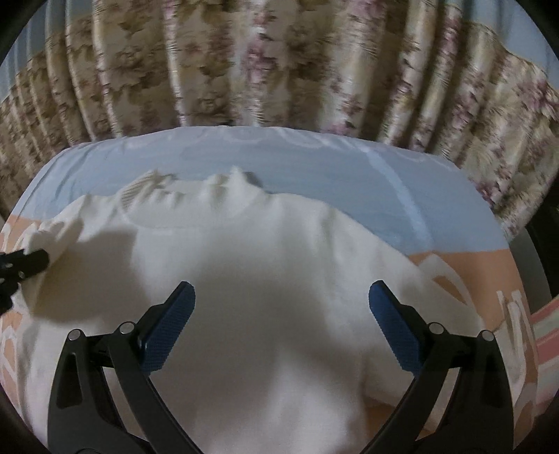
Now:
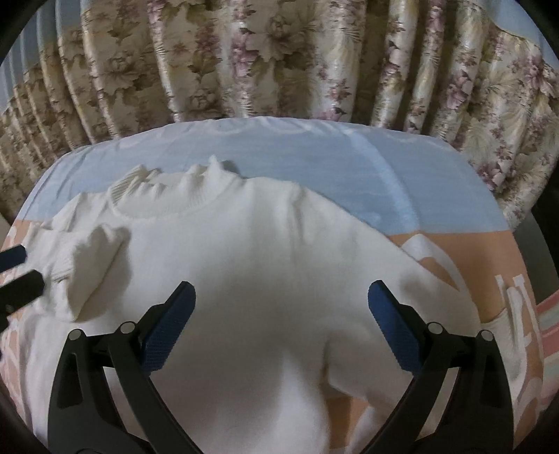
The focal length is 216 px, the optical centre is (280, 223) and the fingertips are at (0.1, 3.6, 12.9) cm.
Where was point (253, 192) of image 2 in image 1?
[281, 209]
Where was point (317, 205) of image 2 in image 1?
[345, 226]
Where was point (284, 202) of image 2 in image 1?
[314, 222]
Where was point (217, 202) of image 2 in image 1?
[243, 217]
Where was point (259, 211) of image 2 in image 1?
[288, 230]
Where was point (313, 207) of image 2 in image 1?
[342, 227]
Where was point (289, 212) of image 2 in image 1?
[319, 232]
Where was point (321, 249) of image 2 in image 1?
[351, 269]
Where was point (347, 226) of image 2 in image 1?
[373, 247]
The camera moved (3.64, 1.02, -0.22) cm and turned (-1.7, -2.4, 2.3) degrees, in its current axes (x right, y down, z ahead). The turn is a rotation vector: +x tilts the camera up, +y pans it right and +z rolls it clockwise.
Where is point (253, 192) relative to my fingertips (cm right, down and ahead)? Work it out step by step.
Match in image 1: (281, 209)
Lens distortion: small
With the camera's turn undone = (281, 209) rotated by (1.7, 2.4, -2.3) degrees = (289, 202)
Shift in x = 289 - 253 = 36 px
Pixels from centre = 289 - 280 = 9 px
Depth = (focal length * move right - pixels from centre * move ahead) / shift = (216 * 3.64 - 9 * (-0.22)) / 36 = (786.24 - (-1.98)) / 36 = 788.22 / 36 = 21.9 cm
Right of the camera = (x - centre x) * depth / focal length = (253 - 280) * 21.9 / 216 = -2.7 cm
Down from the camera = (y - centre y) * depth / focal length = (192 - 223) * 21.9 / 216 = -3.1 cm
Offset = (right, down, depth) - fingertips = (-2.7, -3.1, 21.9) - (0.1, 3.6, 12.9) = (-2.8, -6.7, 9.0) cm
Between the fingers? no
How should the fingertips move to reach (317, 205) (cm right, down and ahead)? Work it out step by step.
Match in image 1: (345, 226)
Lens distortion: small
With the camera's turn undone = (345, 226) rotated by (1.7, 2.4, -2.3) degrees = (355, 217)
Shift in x = 355 - 317 = 38 px
Pixels from centre = 355 - 280 = 75 px
Depth = (focal length * move right - pixels from centre * move ahead) / shift = (216 * 3.64 - 75 * (-0.22)) / 38 = (786.24 - (-16.5)) / 38 = 802.74 / 38 = 21.1 cm
Right of the camera = (x - centre x) * depth / focal length = (317 - 280) * 21.1 / 216 = 3.6 cm
Down from the camera = (y - centre y) * depth / focal length = (205 - 223) * 21.1 / 216 = -1.8 cm
Offset = (right, down, depth) - fingertips = (3.6, -1.8, 21.1) - (0.1, 3.6, 12.9) = (3.5, -5.4, 8.2) cm
Between the fingers? no
